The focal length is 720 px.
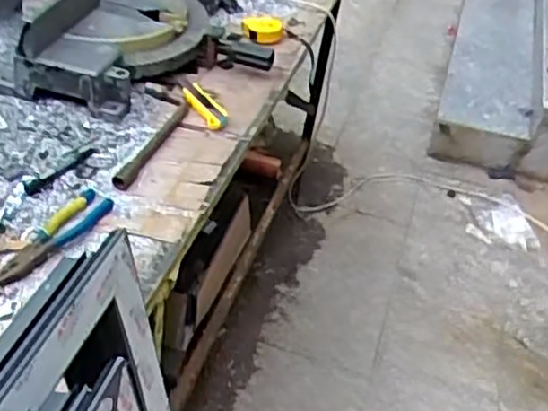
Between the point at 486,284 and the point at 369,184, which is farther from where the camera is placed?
the point at 369,184

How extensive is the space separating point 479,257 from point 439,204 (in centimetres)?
28.0

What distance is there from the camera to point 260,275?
1.954 meters

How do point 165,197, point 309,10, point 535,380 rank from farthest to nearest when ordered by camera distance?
point 535,380 > point 309,10 > point 165,197

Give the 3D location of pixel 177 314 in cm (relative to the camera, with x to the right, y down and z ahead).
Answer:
(-20.5, 23.1, 151.5)

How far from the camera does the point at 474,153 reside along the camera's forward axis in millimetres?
2461

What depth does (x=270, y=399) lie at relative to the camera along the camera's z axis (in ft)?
5.311

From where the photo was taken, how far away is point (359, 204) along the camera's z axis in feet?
7.438

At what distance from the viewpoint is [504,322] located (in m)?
1.874

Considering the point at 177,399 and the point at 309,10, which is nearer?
the point at 177,399

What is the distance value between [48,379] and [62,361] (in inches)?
0.79

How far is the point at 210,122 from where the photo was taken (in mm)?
1177

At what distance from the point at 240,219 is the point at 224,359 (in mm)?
357

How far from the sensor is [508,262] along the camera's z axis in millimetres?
2079

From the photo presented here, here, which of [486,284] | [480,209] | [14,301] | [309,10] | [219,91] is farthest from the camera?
[480,209]

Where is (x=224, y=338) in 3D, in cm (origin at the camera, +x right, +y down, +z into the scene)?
(-11.9, 32.2, 173.2)

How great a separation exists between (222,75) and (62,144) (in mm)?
331

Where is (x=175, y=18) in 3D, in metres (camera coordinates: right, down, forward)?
(-0.187, -0.354, 1.352)

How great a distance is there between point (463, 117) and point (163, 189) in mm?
1720

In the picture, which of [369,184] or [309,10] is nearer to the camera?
[309,10]

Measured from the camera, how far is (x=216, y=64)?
4.310ft

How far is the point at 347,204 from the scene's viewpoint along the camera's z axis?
2255 millimetres

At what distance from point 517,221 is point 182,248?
155.5cm
